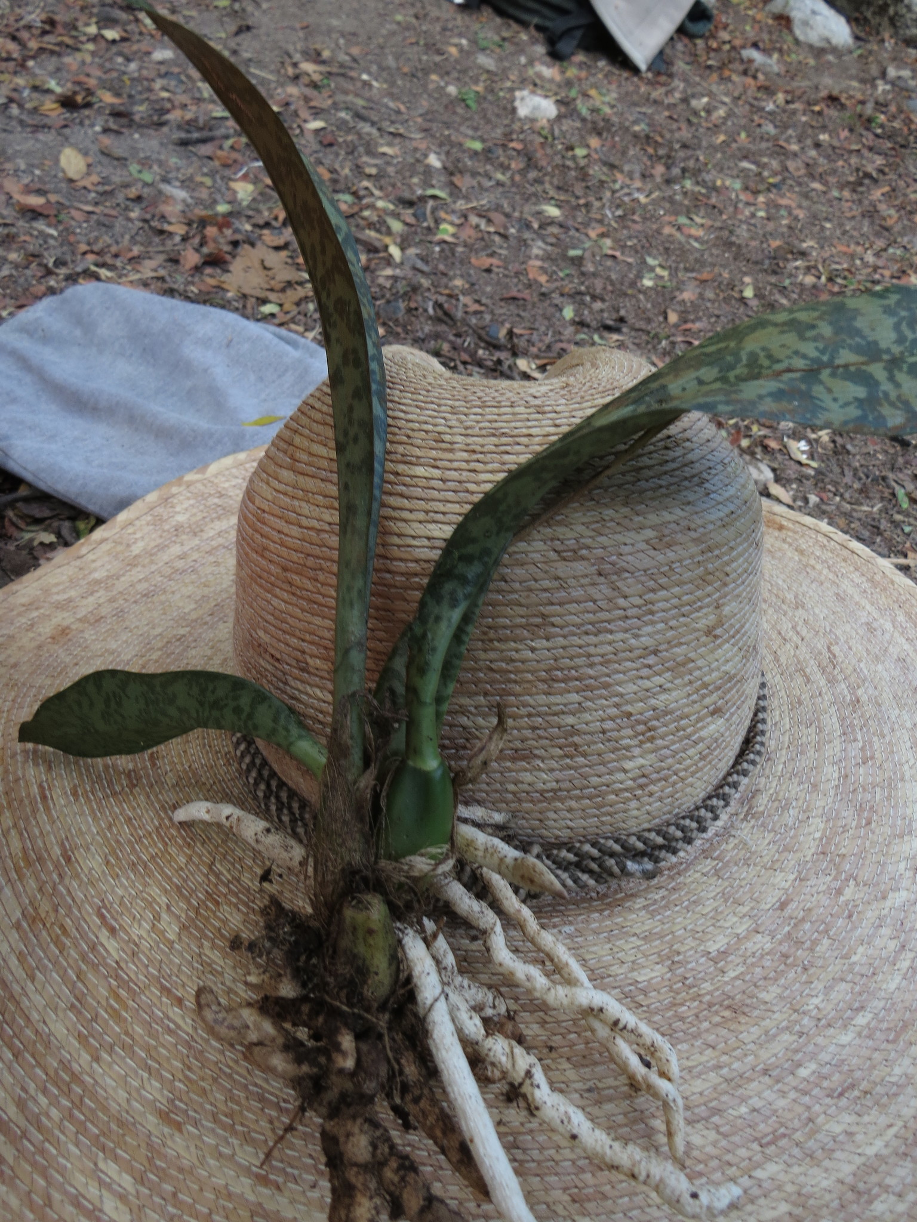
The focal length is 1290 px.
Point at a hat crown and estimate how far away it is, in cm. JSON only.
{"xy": [556, 604], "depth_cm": 38.4}
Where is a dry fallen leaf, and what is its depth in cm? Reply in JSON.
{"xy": [263, 272], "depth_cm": 108.3}
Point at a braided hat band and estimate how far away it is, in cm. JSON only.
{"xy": [555, 854], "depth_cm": 41.3}
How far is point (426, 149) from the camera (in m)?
1.305
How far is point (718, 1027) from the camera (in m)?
0.407
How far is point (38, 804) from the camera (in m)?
0.445
